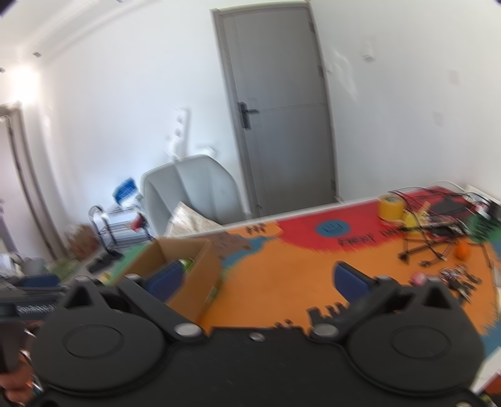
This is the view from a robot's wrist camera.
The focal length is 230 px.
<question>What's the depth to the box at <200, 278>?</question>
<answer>0.389 m</answer>
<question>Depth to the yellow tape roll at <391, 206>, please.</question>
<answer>0.543 m</answer>
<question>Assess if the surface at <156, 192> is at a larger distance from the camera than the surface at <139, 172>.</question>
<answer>No</answer>
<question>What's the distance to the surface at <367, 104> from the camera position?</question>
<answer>1.199 m</answer>
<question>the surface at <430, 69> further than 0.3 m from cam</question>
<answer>Yes</answer>
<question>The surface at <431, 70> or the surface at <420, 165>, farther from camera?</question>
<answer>The surface at <420, 165></answer>
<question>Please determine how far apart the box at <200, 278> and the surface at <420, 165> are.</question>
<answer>0.995 m</answer>
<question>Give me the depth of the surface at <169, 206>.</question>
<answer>0.999 m</answer>
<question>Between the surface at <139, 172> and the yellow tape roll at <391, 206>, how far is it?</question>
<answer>2.051 m</answer>
